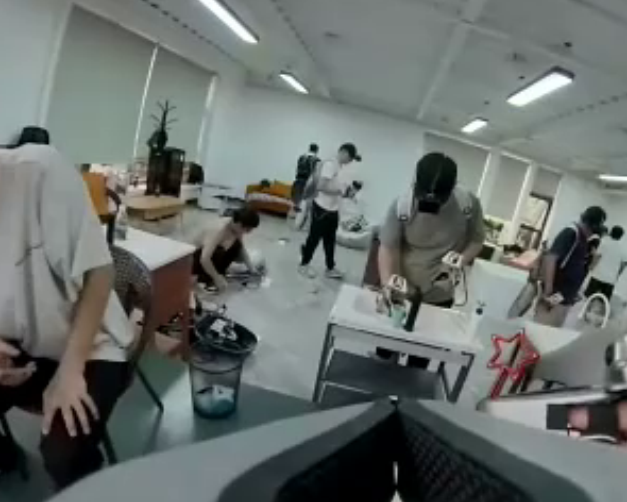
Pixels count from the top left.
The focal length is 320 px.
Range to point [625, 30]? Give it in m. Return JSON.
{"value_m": 1.26}
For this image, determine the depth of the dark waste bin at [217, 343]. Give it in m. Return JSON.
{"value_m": 2.22}
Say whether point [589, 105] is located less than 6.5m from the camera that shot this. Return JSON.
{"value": true}
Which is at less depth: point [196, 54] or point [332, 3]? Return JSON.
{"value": "point [332, 3]"}
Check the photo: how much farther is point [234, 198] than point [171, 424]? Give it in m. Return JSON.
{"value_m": 4.79}
